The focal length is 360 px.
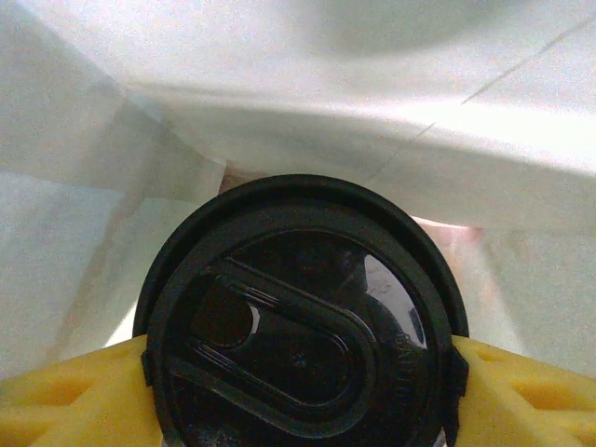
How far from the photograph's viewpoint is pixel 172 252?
0.310 ft

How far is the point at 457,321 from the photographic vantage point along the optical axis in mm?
94

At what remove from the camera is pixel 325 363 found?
8.5 centimetres

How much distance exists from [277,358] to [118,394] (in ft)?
0.112

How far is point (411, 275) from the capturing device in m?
0.085

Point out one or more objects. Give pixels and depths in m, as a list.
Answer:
- takeout coffee (298, 326): 0.086 m

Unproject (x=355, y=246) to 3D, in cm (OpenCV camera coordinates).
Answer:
(1.4, 0.6, 8.7)

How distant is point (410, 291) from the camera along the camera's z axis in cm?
8.6

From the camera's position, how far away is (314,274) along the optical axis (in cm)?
8.7

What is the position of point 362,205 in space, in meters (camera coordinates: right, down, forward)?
(0.017, -0.005, 0.096)

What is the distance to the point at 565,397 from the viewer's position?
0.065 meters

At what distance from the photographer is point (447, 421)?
0.275 ft

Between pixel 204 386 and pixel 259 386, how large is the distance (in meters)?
0.012

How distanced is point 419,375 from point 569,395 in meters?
0.028
